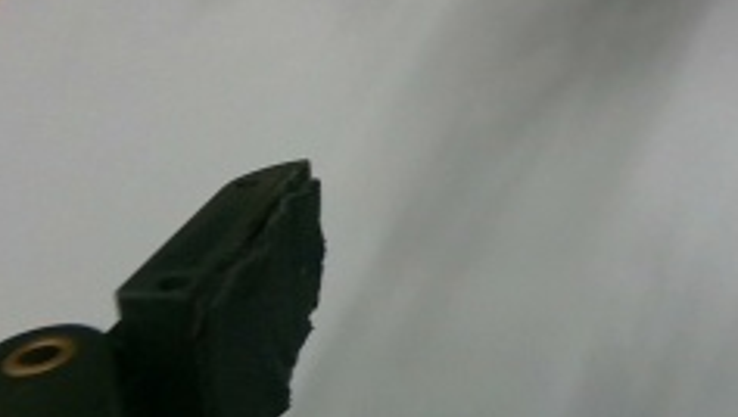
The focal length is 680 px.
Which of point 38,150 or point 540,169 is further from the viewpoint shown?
point 38,150

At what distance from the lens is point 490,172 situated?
219 mm

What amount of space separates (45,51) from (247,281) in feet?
0.981

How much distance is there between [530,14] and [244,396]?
0.204 metres

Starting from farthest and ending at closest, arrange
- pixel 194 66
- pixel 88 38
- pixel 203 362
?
pixel 88 38, pixel 194 66, pixel 203 362

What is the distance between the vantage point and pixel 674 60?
214 mm

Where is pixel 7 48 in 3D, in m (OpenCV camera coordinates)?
(-0.167, -0.076, 0.347)

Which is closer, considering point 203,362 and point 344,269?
point 203,362

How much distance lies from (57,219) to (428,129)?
146mm

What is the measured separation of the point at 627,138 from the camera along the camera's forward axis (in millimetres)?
207

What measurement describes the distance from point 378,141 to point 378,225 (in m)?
0.034

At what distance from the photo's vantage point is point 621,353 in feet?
0.581

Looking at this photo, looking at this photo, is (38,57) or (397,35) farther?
(38,57)

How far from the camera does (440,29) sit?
0.257m

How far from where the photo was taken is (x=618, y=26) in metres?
0.229

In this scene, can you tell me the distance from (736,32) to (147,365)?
0.214m

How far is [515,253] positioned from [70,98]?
8.34 inches

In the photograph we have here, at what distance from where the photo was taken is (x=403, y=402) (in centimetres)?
19.3

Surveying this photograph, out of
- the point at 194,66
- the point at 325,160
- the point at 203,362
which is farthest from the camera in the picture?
the point at 194,66

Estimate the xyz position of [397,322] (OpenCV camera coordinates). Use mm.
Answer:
(9, 34, 206)

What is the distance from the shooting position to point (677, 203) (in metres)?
0.191

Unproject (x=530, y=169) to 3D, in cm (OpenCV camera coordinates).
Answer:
(5.3, -1.3, 21.4)

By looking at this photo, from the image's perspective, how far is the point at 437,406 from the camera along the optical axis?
0.620 feet
